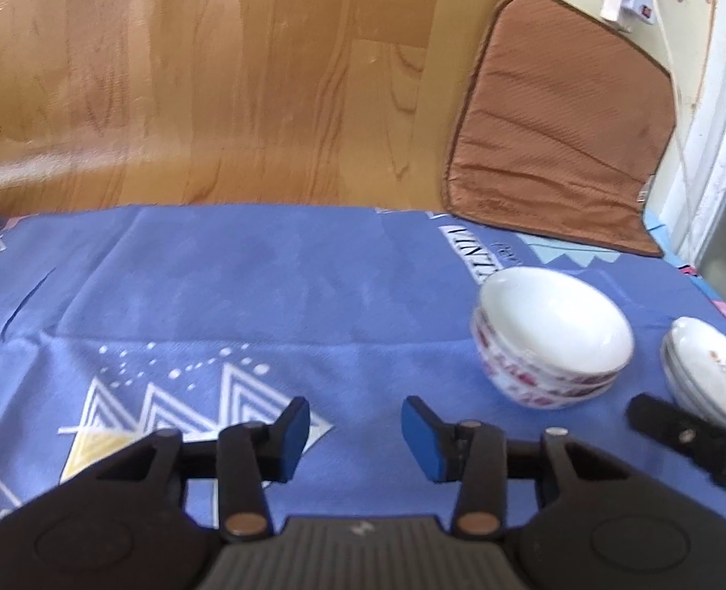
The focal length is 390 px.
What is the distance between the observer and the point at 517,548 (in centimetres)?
5.1

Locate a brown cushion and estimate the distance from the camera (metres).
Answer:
[564, 131], 0.441 metres

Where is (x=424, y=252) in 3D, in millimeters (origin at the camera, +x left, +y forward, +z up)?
(-55, 350, 38)

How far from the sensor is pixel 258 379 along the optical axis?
0.671 feet

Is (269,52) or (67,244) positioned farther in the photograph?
(269,52)

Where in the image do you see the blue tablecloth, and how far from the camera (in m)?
(247, 290), 0.272 m

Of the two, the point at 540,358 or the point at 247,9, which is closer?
the point at 540,358

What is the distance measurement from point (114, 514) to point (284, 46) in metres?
0.450

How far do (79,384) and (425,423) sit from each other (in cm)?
19.5

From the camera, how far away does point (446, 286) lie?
0.306 metres

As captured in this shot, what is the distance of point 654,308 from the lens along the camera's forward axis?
313mm

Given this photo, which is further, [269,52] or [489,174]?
[489,174]

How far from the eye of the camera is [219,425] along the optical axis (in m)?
0.177

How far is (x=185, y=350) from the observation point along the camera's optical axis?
215mm

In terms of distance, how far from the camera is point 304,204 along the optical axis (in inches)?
17.04

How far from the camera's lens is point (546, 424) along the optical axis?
0.197 m

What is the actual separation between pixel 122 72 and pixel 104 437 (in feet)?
1.368

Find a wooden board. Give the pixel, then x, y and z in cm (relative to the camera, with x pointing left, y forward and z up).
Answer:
[194,78], at (19.2, 37.3, 25.0)

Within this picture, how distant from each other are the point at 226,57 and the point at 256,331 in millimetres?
330

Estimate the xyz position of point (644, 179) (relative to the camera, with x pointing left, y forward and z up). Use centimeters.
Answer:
(-45.8, 50.2, 19.5)
